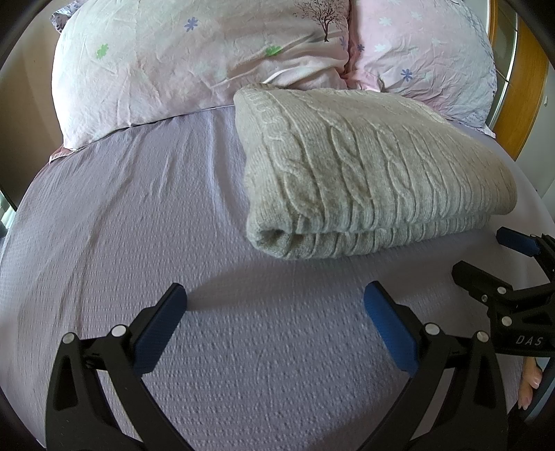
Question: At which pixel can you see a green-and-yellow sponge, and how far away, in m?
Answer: not in frame

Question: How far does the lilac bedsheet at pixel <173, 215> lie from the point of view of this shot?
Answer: 0.142 m

